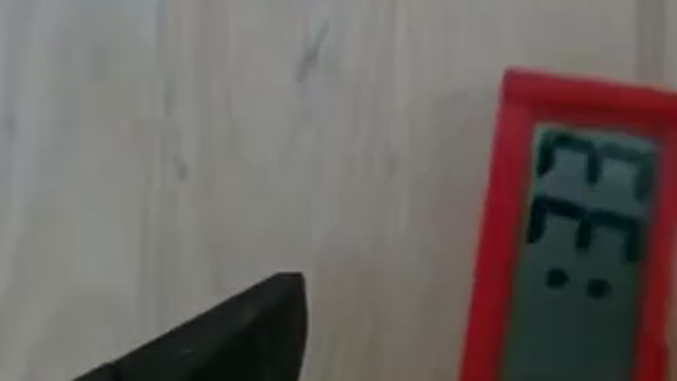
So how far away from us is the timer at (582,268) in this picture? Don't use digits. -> Eleven centimetres
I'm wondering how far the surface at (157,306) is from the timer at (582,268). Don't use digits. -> Eight centimetres
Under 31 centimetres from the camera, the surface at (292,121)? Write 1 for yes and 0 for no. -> 1
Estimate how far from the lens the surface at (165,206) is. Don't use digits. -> Fourteen centimetres
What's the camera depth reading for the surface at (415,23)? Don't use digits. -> Fourteen centimetres
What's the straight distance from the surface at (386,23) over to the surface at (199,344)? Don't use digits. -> Eight centimetres
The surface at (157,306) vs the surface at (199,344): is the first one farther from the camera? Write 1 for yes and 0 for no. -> 1
